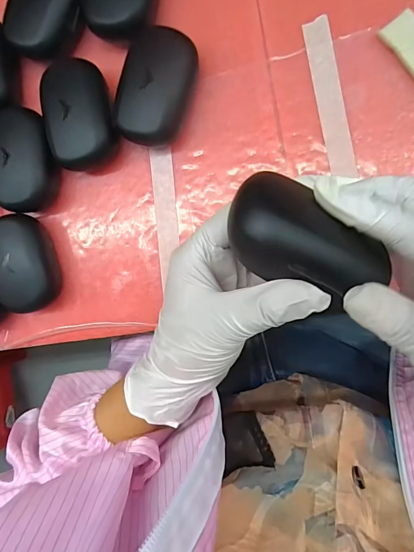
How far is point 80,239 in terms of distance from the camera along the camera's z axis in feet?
1.053

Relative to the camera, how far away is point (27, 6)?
282 mm

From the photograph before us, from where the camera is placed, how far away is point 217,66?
11.15 inches

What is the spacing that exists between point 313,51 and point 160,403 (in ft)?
0.920

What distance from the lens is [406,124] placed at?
26.0 cm

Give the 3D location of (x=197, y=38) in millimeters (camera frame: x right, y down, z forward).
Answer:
(-7, -192, 282)

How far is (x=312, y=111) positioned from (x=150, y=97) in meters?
0.125

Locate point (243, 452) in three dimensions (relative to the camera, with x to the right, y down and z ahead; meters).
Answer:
(0.021, 0.101, 0.200)

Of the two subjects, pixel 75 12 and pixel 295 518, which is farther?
pixel 75 12

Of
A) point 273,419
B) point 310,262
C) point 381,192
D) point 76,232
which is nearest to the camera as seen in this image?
point 310,262

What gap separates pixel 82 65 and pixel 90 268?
0.553 ft

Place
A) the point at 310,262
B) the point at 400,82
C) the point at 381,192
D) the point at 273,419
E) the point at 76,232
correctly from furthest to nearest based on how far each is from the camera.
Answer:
the point at 76,232
the point at 400,82
the point at 273,419
the point at 381,192
the point at 310,262

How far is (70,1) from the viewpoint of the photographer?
0.913ft

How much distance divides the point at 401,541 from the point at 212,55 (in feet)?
1.119

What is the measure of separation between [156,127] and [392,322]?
21.5cm

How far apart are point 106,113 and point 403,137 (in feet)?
0.765

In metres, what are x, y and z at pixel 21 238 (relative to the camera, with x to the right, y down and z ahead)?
(-0.160, -0.032, 0.300)

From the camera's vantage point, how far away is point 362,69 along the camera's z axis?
0.263 meters

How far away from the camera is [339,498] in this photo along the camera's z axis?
0.176m

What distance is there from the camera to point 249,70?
0.918 feet

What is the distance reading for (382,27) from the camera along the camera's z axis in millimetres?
255

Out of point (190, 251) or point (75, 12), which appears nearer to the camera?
point (190, 251)

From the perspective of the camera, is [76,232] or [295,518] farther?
[76,232]
